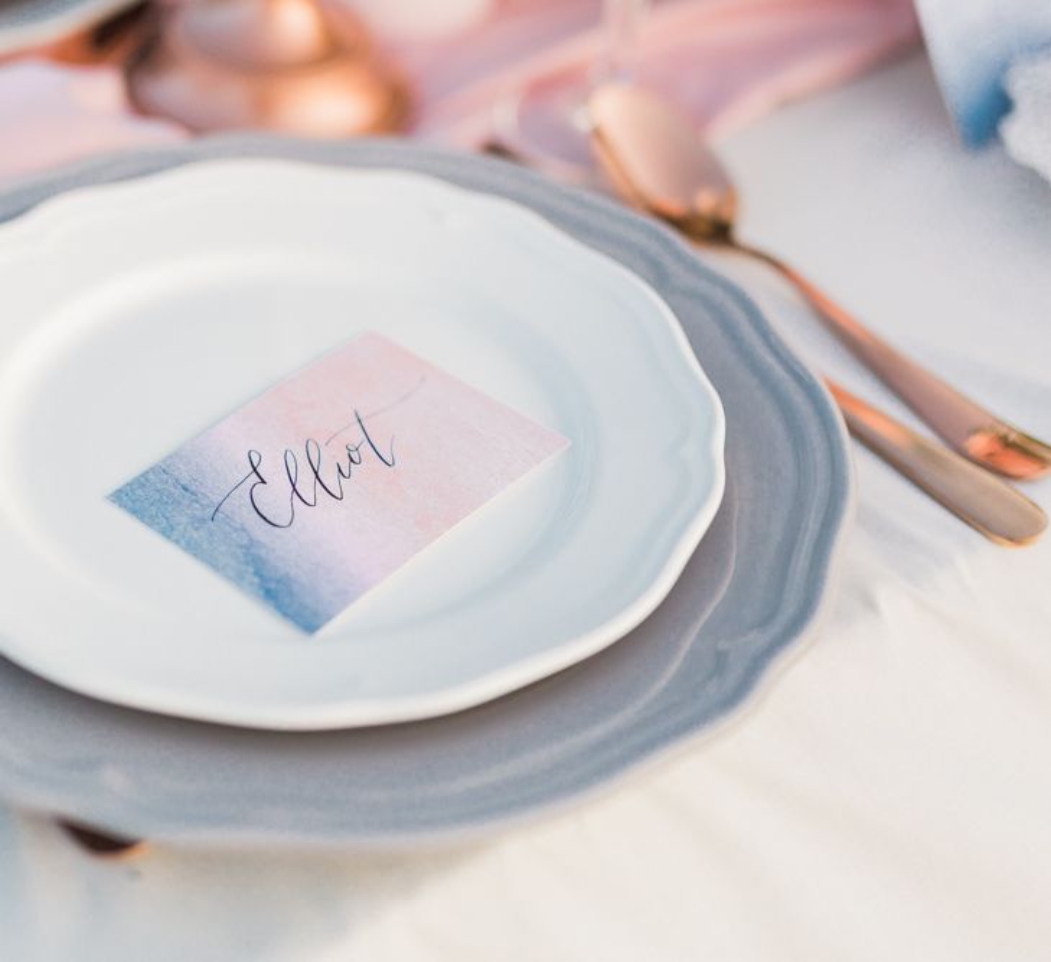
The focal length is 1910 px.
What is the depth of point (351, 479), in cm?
47.0
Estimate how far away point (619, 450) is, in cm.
47.7
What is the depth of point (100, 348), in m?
0.50
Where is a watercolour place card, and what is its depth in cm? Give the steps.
Position in the image: (335, 476)
Edges: (153, 528), (555, 433)
Size in pixels = √((555 - 153)² + (528 - 433)²) = 413 px
True size ≈ 10.2 cm
Distance = focal length · true size / size in pixels = 1910 · 10.2 / 413 = 47.2 cm
